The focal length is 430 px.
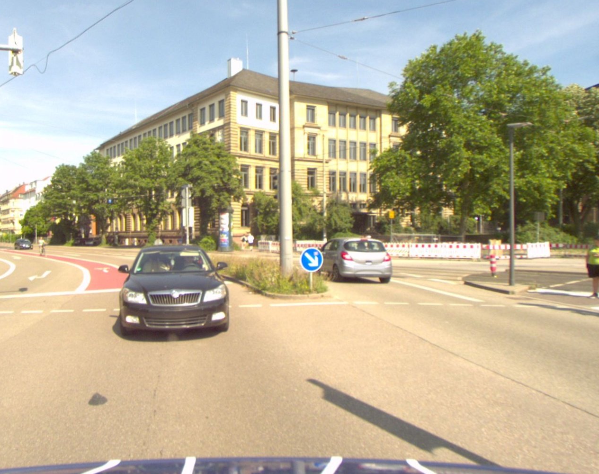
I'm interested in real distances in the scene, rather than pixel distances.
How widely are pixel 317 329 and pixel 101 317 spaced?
178 inches

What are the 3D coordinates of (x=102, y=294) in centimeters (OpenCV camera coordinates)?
(-609, 177, 1223)

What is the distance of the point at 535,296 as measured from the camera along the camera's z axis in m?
13.6

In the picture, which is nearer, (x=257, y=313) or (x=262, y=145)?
(x=257, y=313)

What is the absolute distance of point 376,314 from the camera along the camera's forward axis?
936 cm

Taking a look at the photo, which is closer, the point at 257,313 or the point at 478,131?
the point at 257,313

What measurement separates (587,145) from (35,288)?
45279 millimetres

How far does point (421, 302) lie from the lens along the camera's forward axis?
11637 millimetres

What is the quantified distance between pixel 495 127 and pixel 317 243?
1855 centimetres

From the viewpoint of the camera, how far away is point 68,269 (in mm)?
21513

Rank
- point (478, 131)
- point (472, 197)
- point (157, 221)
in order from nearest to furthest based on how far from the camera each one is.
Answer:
point (478, 131), point (472, 197), point (157, 221)

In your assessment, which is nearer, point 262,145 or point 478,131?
point 478,131

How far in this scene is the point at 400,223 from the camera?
6428 centimetres

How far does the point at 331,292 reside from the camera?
12726 mm

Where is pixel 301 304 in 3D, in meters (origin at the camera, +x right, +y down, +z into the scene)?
(-0.07, 1.57, 10.44)

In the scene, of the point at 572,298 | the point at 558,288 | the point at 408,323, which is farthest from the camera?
the point at 558,288

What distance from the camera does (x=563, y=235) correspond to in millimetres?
50474

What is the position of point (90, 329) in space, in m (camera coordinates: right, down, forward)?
(-3.99, 1.77, 7.54)

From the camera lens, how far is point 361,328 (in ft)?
26.3

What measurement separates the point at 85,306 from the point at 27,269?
623 inches

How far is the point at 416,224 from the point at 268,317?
65.3 m

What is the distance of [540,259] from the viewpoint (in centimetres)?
3361

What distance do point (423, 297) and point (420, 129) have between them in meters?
37.9
